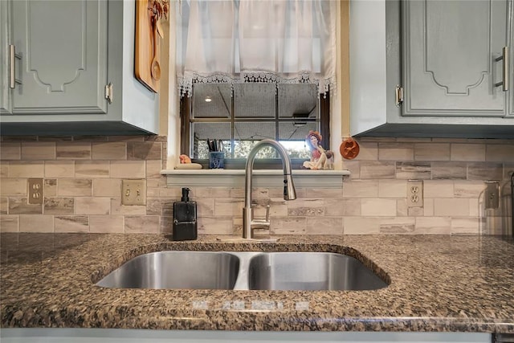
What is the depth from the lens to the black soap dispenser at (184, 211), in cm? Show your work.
Edge pixels: (185, 187), (184, 240)
Physical span across the view ≈ 21.2 cm
Apparent span = √((185 − 184)² + (240 − 187)²) = 53 px
Focal length ≈ 300 px
Depth = focal length × physical span ÷ apparent span = 300 × 21.2 ÷ 53 = 120.0 cm
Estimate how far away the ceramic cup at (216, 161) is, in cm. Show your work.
Edge pixels: (216, 151), (216, 168)
Physical span across the view ≈ 8.1 cm
Apparent span = 168 − 151 = 17 px
Depth = focal length × physical span ÷ apparent span = 300 × 8.1 ÷ 17 = 142.9 cm
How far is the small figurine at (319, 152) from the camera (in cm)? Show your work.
Edge pixels: (315, 131), (315, 169)
Physical span across the view ≈ 17.6 cm
Apparent span = 169 − 131 = 38 px
Depth = focal length × physical span ÷ apparent span = 300 × 17.6 ÷ 38 = 138.9 cm
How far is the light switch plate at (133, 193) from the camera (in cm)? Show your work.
Edge pixels: (133, 179), (133, 205)
Physical span across the view ≈ 11.2 cm
Apparent span = 205 − 179 = 26 px
Depth = focal length × physical span ÷ apparent span = 300 × 11.2 ÷ 26 = 129.2 cm
